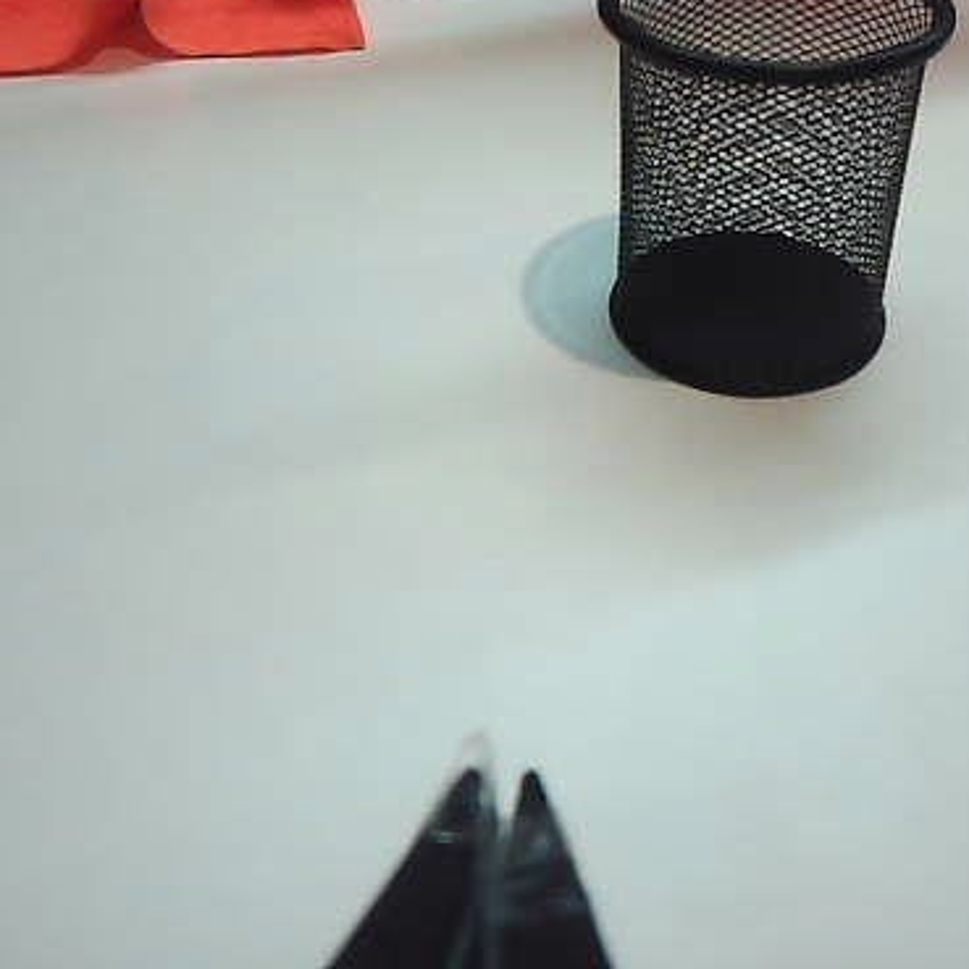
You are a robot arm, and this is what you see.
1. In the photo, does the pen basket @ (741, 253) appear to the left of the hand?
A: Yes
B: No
B: No
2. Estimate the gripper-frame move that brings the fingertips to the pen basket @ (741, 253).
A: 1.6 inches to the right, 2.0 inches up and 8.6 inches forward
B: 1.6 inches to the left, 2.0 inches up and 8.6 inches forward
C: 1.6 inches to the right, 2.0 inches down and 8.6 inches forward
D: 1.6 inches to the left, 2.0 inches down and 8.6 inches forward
C: 1.6 inches to the right, 2.0 inches down and 8.6 inches forward
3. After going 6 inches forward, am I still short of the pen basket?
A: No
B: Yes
B: Yes
